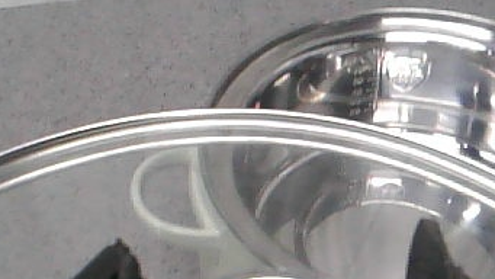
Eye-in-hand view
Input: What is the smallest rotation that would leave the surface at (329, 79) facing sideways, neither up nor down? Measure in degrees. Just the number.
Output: 11
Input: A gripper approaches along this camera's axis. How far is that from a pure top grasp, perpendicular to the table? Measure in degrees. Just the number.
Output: 47
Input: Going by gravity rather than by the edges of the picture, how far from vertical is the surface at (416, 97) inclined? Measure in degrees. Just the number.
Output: 17
